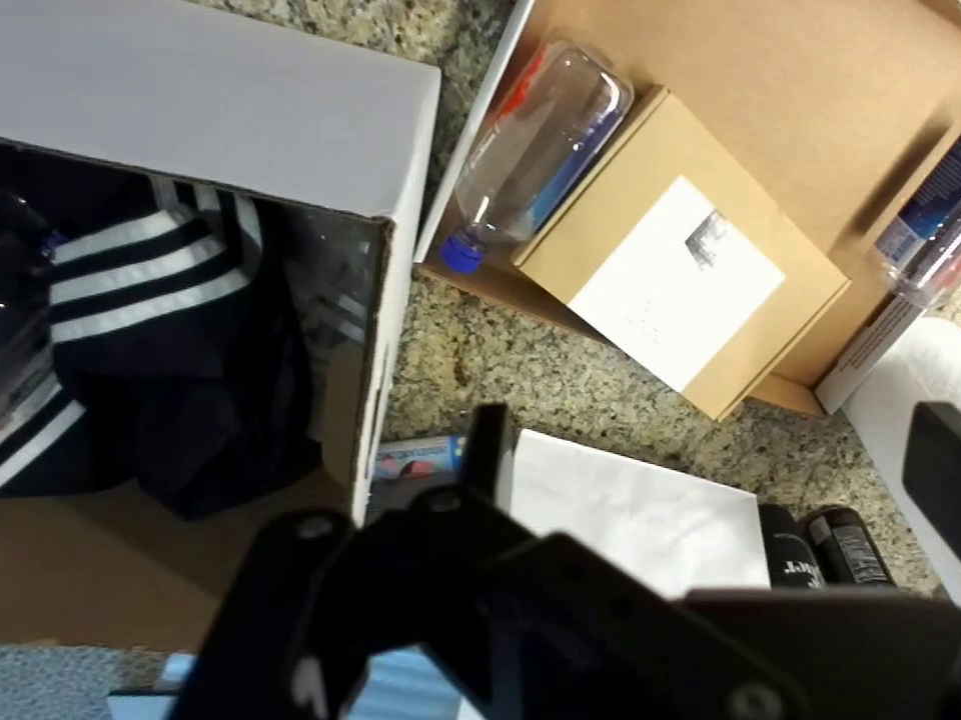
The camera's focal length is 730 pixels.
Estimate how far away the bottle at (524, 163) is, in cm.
50.7
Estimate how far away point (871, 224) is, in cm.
59.3
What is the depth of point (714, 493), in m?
0.705
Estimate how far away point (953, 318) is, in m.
0.650
